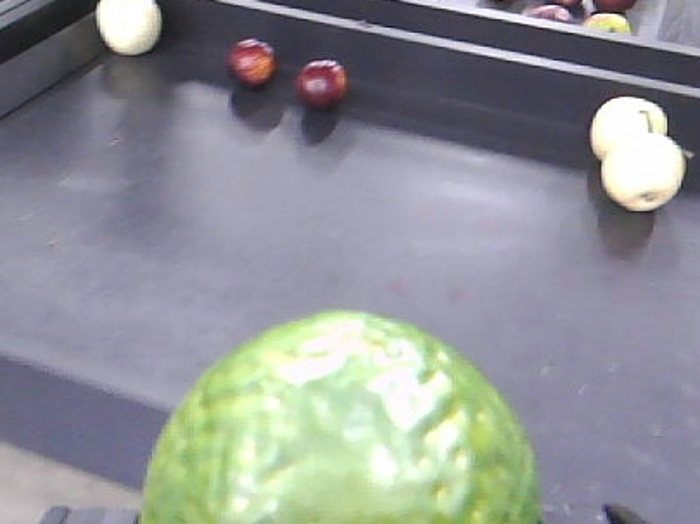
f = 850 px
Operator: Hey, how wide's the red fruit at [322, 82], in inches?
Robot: 2.4 in, roughly.
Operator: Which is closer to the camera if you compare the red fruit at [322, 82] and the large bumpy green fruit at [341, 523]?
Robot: I'd say the large bumpy green fruit.
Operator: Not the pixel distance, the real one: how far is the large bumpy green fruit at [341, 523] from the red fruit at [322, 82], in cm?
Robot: It comes to 102.0 cm.
